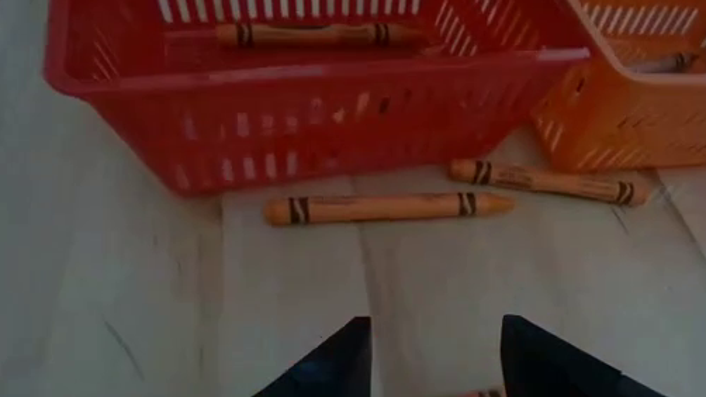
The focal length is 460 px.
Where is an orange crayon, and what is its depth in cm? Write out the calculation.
Location: (244, 34)
Edges: (217, 36), (424, 34)
Apparent size = √((424 − 217)² + (36 − 34)²) = 207 px
True size ≈ 9.3 cm
Depth = focal length × true size / apparent size = 460 × 9.3 / 207 = 20.7 cm
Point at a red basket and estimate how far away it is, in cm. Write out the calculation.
Location: (238, 118)
Edges: (79, 97), (540, 97)
Apparent size = 540 − 79 = 461 px
True size ≈ 13.4 cm
Depth = focal length × true size / apparent size = 460 × 13.4 / 461 = 13.4 cm
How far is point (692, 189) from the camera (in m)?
0.20
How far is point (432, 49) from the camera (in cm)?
21.7
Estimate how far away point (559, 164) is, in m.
0.19
